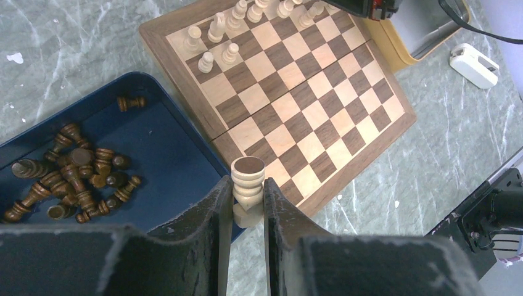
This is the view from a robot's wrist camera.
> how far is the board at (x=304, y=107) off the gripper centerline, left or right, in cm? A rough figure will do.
right 6 centimeters
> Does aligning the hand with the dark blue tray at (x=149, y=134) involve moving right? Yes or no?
no
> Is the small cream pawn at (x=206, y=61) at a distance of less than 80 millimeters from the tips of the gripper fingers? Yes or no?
no
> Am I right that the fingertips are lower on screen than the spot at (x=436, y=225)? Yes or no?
no
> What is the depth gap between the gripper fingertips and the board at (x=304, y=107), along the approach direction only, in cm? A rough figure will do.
roughly 18 centimeters
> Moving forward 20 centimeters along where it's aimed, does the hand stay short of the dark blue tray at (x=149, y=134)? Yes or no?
no
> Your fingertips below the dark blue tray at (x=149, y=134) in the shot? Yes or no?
yes
